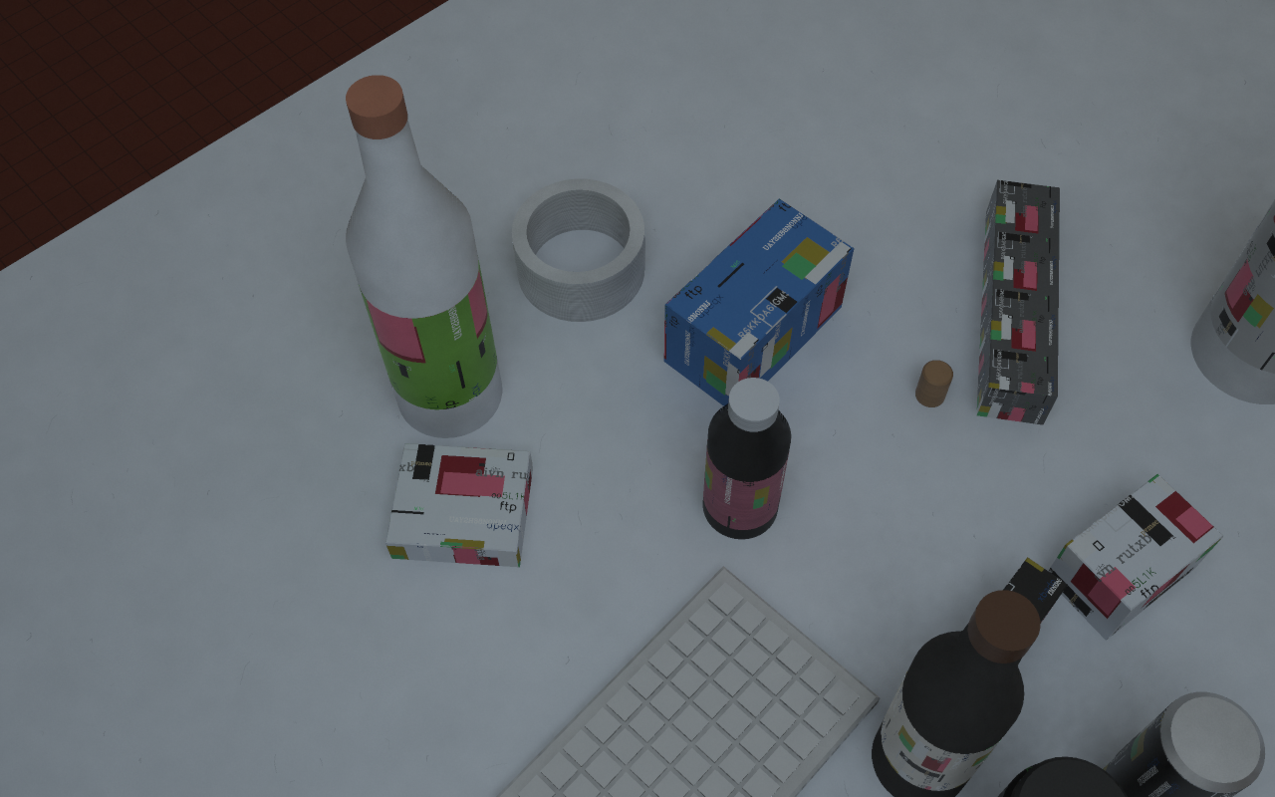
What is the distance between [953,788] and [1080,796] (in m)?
0.111

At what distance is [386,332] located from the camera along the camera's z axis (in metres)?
0.822

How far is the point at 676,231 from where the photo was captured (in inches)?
40.16

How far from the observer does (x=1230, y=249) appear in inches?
39.62

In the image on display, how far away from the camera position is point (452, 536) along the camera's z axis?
859mm

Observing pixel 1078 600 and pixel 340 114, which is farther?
pixel 340 114

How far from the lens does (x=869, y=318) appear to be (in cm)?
97.7

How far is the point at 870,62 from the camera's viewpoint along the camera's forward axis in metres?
1.111

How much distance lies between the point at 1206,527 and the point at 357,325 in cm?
60.4

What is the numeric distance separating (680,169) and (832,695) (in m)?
0.448

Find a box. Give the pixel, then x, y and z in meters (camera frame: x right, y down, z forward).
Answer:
(756, 302), at (0.081, -0.066, 0.895)

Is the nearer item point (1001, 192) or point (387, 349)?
point (387, 349)

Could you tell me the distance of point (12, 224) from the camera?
1.856 metres

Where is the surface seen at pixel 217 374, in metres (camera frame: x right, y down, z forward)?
(-0.306, -0.018, 0.957)

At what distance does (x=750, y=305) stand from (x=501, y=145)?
0.959ft

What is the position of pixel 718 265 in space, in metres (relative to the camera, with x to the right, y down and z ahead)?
(0.056, -0.092, 0.911)

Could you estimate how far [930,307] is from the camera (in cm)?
98.1

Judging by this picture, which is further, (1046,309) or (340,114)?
(340,114)
